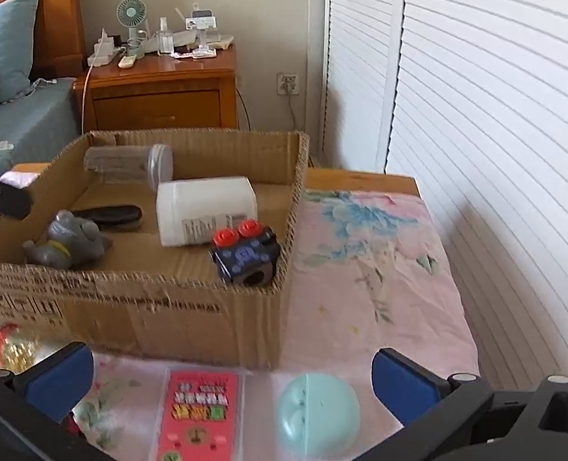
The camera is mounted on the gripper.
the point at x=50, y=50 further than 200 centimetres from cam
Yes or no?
no

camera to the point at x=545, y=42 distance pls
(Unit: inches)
13.9 inches

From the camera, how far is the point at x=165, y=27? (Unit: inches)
48.8 inches

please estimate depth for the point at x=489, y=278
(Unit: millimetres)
506 millimetres

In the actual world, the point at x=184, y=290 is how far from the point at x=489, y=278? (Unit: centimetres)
41.2 centimetres

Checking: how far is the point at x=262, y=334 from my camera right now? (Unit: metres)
0.262 metres

